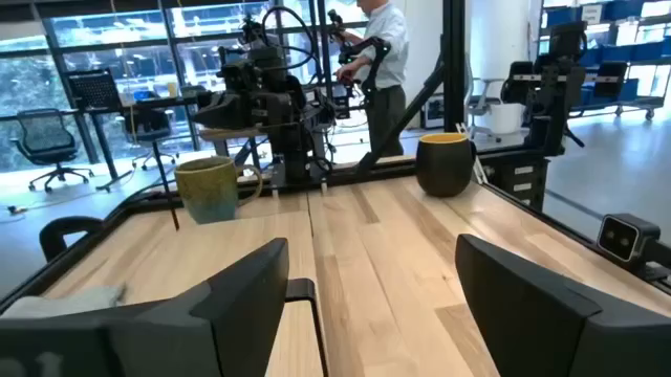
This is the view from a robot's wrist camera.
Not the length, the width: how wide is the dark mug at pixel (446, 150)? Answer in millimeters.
106 millimeters
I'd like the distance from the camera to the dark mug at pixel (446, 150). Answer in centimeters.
62.5 centimeters
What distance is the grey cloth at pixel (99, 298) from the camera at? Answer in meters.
0.405 meters
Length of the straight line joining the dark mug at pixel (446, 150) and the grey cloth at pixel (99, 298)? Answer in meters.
0.573 meters
